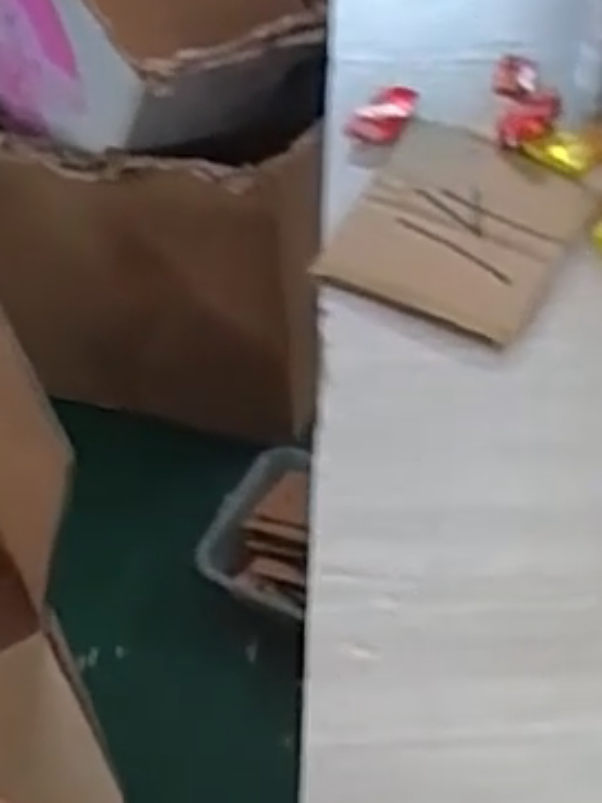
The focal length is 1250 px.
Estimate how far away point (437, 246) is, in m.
0.457
